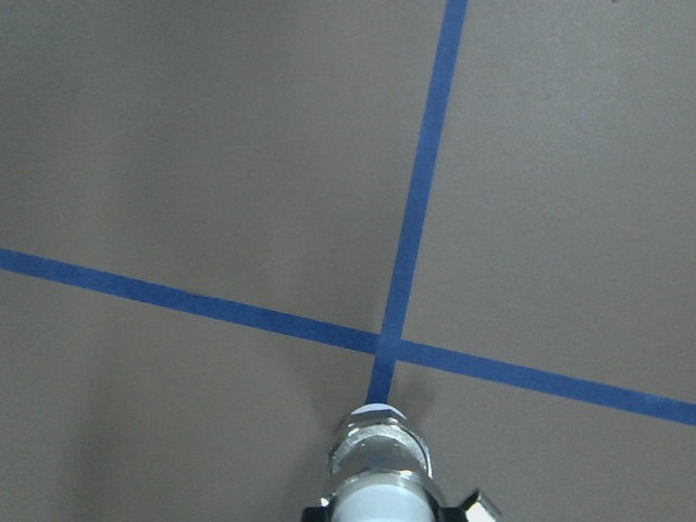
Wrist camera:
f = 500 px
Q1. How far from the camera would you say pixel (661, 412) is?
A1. It's roughly 23.7 cm from the lens.

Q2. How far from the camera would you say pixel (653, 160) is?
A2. It's roughly 24.0 cm from the lens.

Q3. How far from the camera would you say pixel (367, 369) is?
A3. It's roughly 24.1 cm from the lens.

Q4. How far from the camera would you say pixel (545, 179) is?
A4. It's roughly 24.1 cm from the lens.

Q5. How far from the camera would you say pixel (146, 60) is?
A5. It's roughly 24.8 cm from the lens.

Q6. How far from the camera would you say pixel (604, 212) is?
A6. It's roughly 24.0 cm from the lens.

